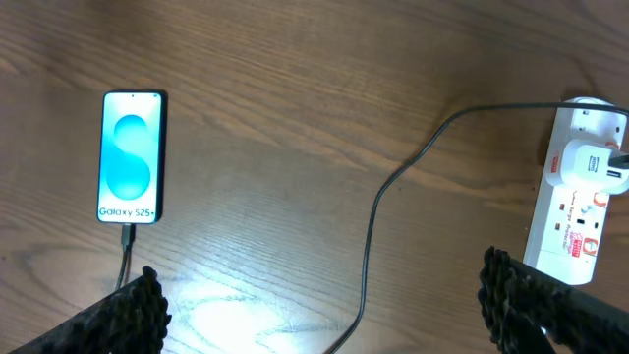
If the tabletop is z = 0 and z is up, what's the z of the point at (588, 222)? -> Roughly 2.5 cm
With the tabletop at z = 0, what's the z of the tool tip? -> Roughly 28.1 cm
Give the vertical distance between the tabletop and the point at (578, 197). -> Roughly 2.6 cm
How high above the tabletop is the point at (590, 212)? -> Roughly 2.5 cm
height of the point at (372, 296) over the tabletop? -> Roughly 0.0 cm
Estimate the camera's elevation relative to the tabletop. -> Roughly 37.7 cm
